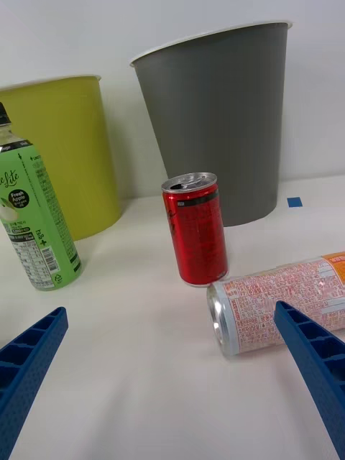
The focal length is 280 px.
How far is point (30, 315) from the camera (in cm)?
29.7
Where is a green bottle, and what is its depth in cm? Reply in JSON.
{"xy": [29, 206], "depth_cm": 28.6}
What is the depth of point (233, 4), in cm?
41.5
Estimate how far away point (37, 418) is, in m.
0.191
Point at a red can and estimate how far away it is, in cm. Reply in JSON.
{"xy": [193, 210], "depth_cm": 25.0}
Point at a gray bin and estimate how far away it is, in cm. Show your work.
Location: (226, 104)
Opposite edges: (209, 34), (254, 220)
Apparent size = √((254 − 209)² + (220 − 34)²) = 191 px
Actual size ≈ 23.1 cm
Depth = focal length × actual size ÷ apparent size = 280 × 23.1 ÷ 191 = 33.9 cm
